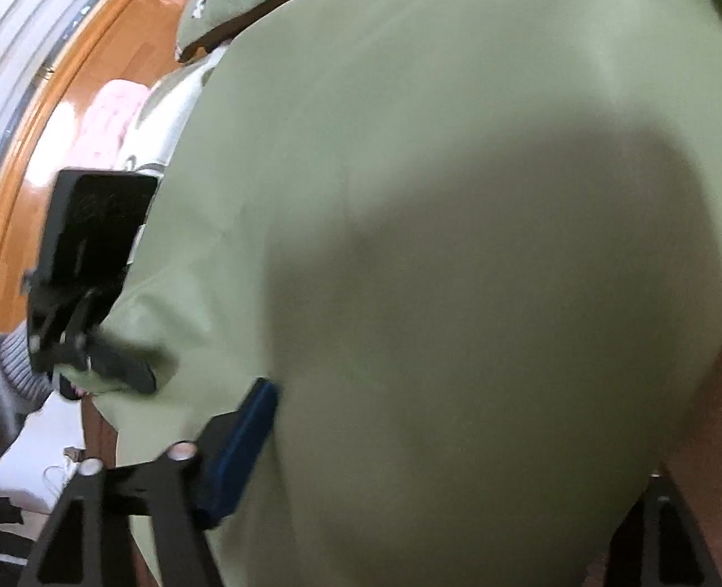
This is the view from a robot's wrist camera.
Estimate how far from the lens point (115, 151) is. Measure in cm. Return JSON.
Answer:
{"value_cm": 60.3}
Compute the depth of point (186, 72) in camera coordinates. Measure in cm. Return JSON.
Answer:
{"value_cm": 52.0}
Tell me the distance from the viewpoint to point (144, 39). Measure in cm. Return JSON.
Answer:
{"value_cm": 63.7}
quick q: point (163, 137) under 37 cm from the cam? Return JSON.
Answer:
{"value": false}
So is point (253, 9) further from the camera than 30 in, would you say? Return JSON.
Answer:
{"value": false}
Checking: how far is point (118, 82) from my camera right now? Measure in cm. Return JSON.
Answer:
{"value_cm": 62.6}
